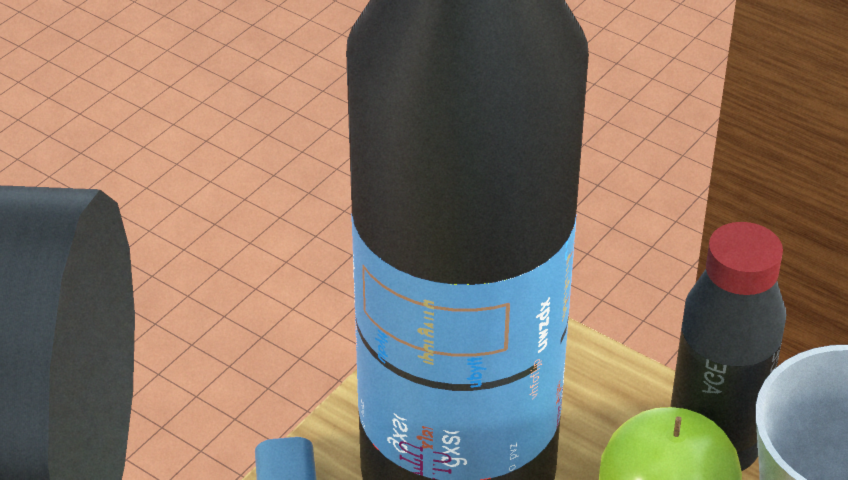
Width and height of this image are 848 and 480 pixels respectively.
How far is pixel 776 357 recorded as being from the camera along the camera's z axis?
0.781m

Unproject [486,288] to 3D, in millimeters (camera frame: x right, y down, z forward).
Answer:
(23, 18, 689)

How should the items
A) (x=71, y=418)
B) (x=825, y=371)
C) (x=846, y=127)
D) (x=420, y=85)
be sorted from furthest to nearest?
(x=846, y=127) > (x=825, y=371) > (x=420, y=85) > (x=71, y=418)

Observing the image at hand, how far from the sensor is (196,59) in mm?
2563

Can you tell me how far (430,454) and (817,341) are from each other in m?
0.546

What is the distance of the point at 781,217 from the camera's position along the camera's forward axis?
46.87 inches

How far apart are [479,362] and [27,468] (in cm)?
44.2

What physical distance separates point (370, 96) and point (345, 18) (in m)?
2.007

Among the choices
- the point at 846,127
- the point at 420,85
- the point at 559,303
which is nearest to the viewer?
the point at 420,85

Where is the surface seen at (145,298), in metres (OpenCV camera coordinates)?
(-0.337, 0.071, 2.219)

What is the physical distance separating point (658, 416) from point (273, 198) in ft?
5.280

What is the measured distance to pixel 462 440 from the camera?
0.748 m

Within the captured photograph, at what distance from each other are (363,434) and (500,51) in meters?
0.226

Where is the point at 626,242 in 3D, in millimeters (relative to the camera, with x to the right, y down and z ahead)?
(253, 3, 2292)

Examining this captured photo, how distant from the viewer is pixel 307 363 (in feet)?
7.025

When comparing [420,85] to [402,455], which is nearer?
[420,85]

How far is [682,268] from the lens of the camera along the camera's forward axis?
225.8cm

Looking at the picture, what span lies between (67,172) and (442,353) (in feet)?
5.723

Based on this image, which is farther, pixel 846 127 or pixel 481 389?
pixel 846 127

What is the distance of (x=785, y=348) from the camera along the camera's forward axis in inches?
49.52

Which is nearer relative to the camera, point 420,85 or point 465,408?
point 420,85

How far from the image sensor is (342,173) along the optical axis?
7.832 ft

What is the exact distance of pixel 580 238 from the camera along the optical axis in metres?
2.297
